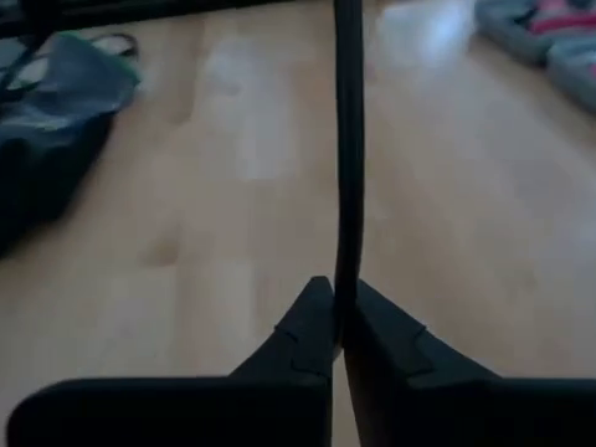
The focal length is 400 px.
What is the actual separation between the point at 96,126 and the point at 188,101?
0.08m

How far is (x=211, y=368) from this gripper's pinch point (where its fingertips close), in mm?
101

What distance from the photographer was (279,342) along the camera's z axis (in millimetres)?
69

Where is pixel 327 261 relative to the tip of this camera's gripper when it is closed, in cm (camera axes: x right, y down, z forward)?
(0.5, 0.2, 11.6)

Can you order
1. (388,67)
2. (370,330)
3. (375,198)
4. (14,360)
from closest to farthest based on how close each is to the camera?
(370,330), (14,360), (375,198), (388,67)

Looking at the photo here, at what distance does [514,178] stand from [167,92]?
30.8cm

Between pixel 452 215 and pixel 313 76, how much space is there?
21.0 centimetres

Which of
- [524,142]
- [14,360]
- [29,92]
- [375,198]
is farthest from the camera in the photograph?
[29,92]

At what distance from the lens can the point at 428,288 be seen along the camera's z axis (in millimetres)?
205

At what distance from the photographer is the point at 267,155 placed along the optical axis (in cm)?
29.9

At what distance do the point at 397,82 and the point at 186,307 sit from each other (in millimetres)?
271

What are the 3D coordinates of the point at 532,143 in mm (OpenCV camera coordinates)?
(166, -57, 284)

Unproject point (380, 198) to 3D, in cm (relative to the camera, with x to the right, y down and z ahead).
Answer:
(5.3, -1.6, 25.9)

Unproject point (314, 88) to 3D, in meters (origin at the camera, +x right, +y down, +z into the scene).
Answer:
(0.015, -0.122, 0.365)

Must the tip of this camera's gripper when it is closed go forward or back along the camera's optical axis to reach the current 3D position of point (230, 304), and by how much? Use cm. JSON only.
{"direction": "forward", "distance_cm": 9.9}

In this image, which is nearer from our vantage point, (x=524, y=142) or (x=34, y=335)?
(x=34, y=335)

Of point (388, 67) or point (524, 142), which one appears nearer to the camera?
point (524, 142)

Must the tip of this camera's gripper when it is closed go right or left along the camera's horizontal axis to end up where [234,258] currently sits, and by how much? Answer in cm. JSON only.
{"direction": "left", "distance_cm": 4.7}

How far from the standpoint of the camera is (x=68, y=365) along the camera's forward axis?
0.19m

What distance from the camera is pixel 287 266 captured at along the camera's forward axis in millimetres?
224

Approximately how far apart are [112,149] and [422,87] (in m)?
0.27

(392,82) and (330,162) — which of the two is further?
(392,82)

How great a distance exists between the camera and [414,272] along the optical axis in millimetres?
214

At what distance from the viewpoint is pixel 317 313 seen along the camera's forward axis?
0.08 metres

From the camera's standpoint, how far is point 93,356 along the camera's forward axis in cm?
19.2

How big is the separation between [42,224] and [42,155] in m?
0.05

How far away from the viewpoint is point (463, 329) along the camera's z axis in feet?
0.61
